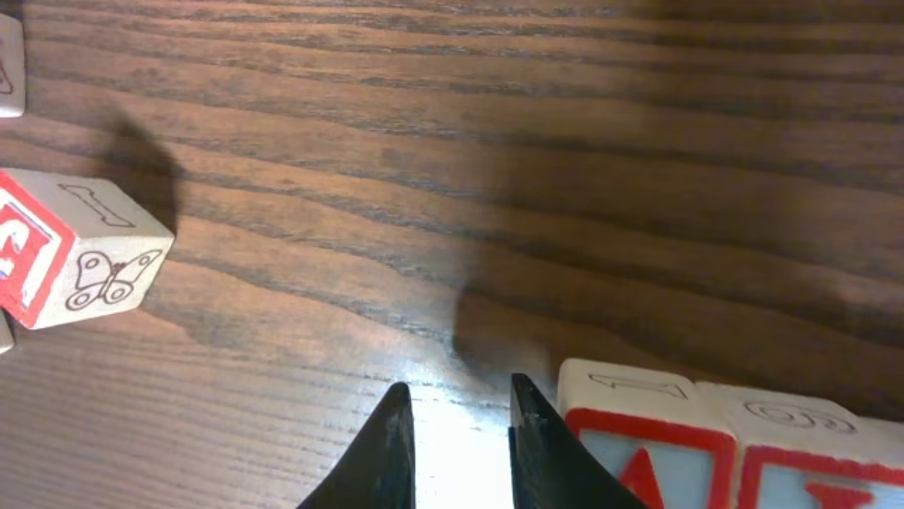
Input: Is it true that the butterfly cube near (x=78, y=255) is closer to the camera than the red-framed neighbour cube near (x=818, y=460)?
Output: no
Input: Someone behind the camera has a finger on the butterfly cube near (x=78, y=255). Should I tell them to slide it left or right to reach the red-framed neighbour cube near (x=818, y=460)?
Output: right
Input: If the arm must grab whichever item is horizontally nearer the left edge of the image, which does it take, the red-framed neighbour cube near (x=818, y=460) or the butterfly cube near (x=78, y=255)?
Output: the butterfly cube
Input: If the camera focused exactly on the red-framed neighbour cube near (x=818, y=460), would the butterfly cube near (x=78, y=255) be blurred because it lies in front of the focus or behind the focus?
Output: behind the focus
